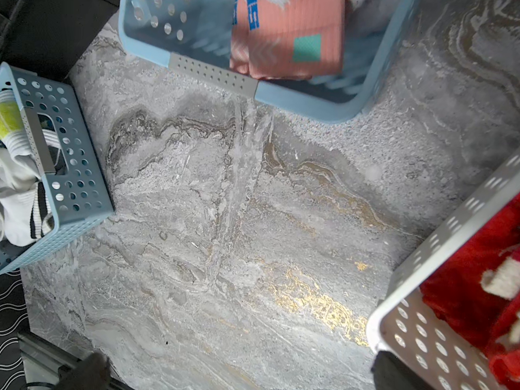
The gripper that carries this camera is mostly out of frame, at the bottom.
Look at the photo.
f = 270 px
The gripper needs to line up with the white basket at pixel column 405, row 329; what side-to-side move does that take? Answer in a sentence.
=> Lining my fingers up with the white basket at pixel column 405, row 329 takes a sideways move of 103 millimetres right.
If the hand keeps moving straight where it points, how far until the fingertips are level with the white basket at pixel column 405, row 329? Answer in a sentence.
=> Along the tool axis, the white basket at pixel column 405, row 329 sits beyond the tool tip by 64 millimetres.
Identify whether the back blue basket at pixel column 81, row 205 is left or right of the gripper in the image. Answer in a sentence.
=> The lateral correction needed for the back blue basket at pixel column 81, row 205 is to the left.
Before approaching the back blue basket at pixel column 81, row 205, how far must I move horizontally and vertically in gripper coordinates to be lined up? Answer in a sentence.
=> The alignment correction needed for the back blue basket at pixel column 81, row 205 in the tool frame is 216 millimetres left and 63 millimetres down.
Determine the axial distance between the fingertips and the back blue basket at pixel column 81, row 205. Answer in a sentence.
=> Projected onto the approach axis, the distance from the fingertips to the back blue basket at pixel column 81, row 205 comes to 260 millimetres.
